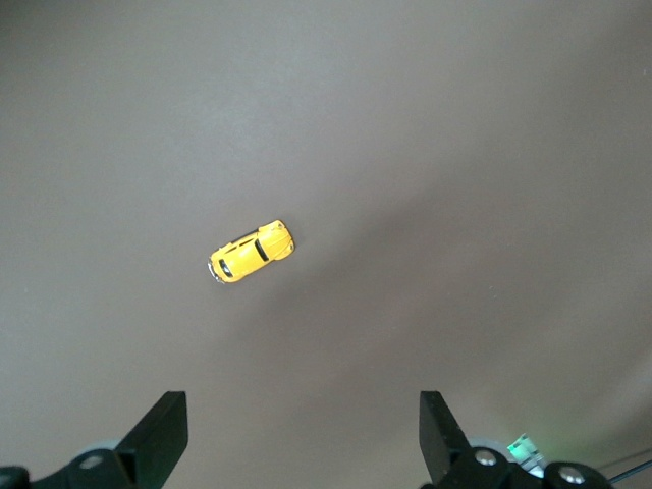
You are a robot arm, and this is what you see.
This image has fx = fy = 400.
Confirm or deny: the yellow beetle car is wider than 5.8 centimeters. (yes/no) No.
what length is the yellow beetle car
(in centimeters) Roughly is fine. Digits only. 11
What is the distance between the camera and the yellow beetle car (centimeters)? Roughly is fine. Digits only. 48
